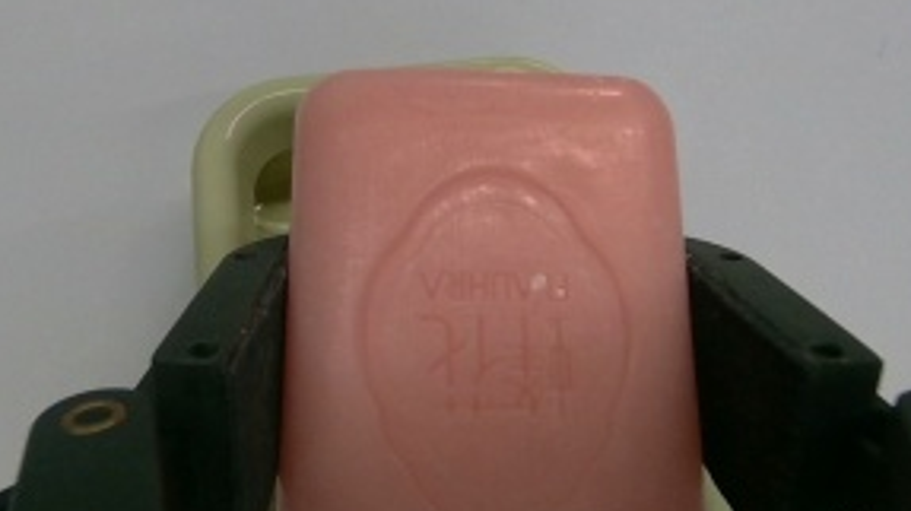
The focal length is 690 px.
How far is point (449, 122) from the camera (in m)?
0.077
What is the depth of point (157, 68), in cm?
17.8
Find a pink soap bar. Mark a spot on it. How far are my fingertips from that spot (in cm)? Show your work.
Where the fingertips would meet: at (465, 293), depth ~ 11.4 cm
Pink soap bar: at (493, 442), depth ~ 6.9 cm
Ahead = object depth - fingertip depth = 6.9 - 11.4 = -4.5 cm
Right of the fingertips ~ -0.1 cm
Down from the fingertips ~ 1.2 cm
Distance = sqrt(ahead**2 + right**2 + down**2) = sqrt((-4.5)**2 + (-0.1)**2 + 1.2**2) = 4.7 cm
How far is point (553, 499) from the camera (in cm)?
6.8
